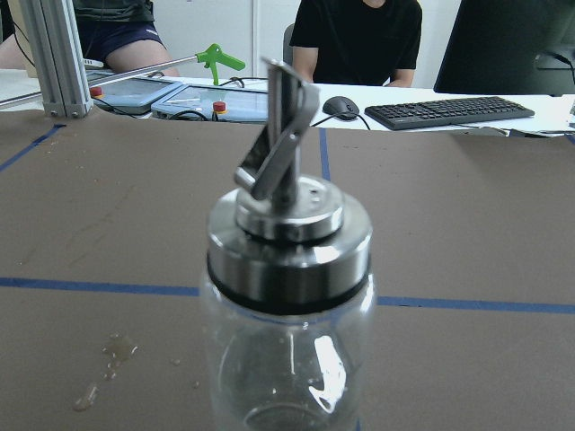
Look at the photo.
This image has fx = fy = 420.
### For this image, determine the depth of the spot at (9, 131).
23.9 inches

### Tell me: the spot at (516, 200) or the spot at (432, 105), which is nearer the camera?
The spot at (516, 200)

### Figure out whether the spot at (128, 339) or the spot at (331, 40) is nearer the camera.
The spot at (128, 339)

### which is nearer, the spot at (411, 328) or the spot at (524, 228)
The spot at (411, 328)

